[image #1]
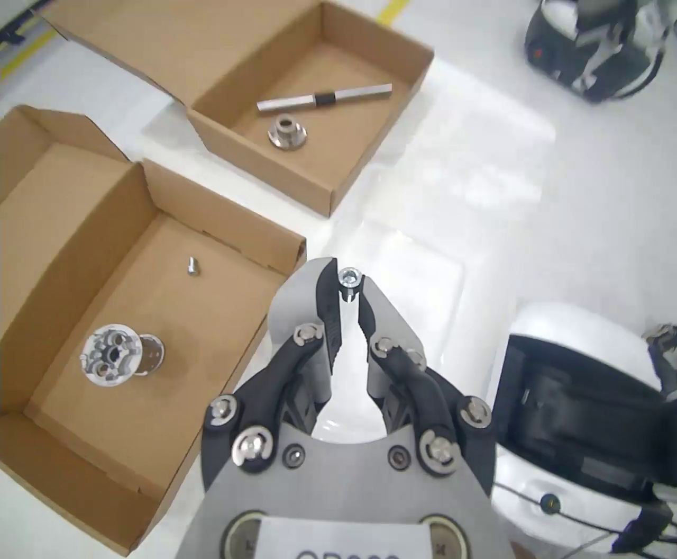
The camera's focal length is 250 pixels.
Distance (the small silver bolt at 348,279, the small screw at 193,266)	25.8 centimetres
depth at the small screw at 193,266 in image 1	31.6 centimetres
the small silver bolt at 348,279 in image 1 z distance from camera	13.6 centimetres
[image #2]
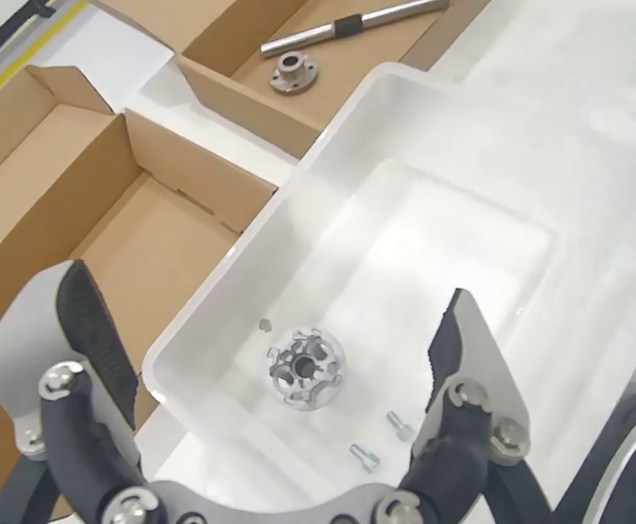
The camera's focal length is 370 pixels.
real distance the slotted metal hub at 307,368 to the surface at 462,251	17.1 centimetres
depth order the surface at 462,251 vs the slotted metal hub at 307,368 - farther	The surface at 462,251
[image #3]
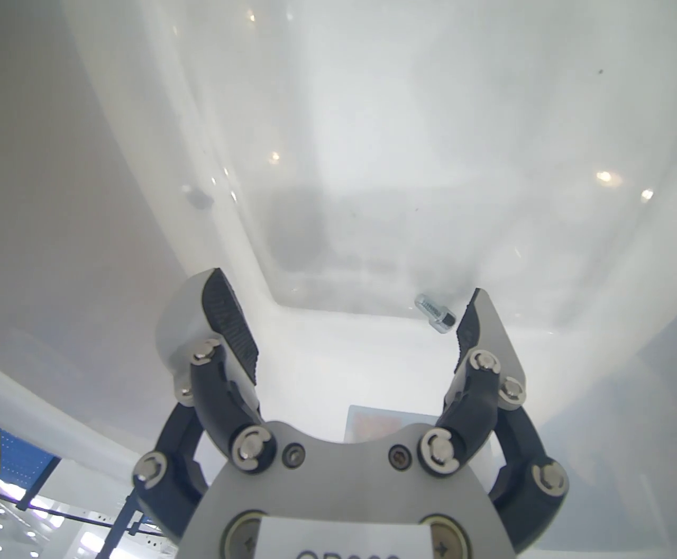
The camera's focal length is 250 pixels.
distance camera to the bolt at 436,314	14.8 centimetres
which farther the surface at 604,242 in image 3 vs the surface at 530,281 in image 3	The surface at 530,281 in image 3
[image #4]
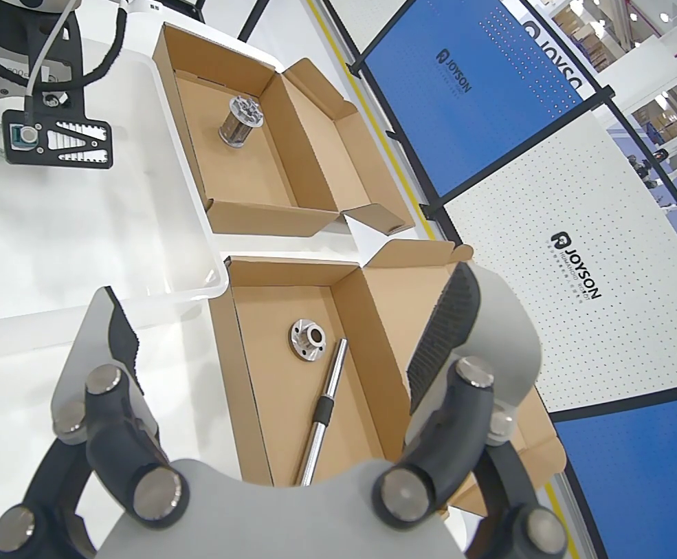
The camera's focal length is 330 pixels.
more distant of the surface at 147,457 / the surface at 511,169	The surface at 511,169
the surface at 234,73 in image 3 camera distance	9.6 centimetres
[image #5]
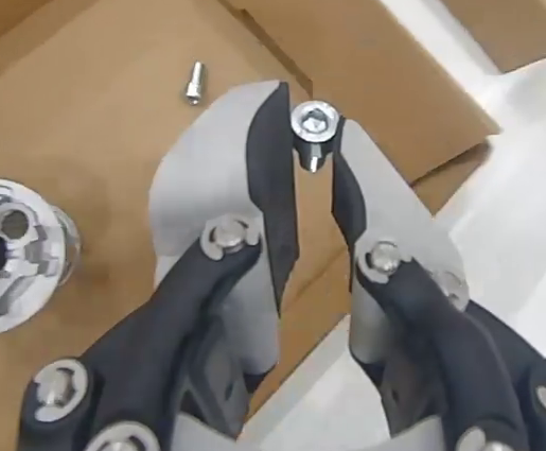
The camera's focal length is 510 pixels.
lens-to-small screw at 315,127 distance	13.1 centimetres
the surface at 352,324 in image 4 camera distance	46.8 centimetres
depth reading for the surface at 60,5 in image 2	148.6 centimetres
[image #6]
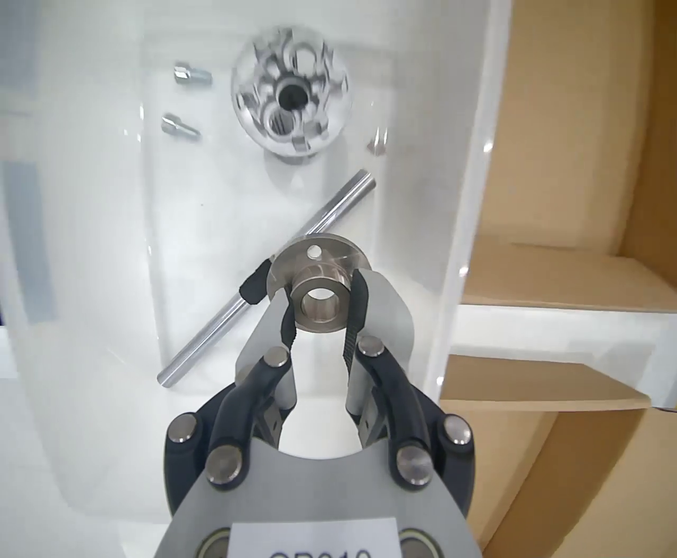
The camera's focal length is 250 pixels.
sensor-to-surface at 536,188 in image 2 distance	33.2 centimetres
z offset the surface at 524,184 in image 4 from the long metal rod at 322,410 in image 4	164.3 centimetres
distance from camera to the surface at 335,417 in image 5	29.0 centimetres
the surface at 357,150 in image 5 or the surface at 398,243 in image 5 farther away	The surface at 357,150 in image 5
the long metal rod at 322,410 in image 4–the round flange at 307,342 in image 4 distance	7.9 centimetres
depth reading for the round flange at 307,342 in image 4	42.1 centimetres
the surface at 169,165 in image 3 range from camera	11.6 centimetres
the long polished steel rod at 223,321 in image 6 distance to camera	21.4 centimetres
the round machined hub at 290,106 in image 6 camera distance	13.0 centimetres
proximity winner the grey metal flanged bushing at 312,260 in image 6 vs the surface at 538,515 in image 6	The grey metal flanged bushing at 312,260 in image 6
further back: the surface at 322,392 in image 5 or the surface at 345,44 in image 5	The surface at 322,392 in image 5
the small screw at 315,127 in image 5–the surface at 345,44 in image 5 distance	12.1 centimetres
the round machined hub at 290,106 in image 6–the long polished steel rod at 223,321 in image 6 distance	16.8 centimetres
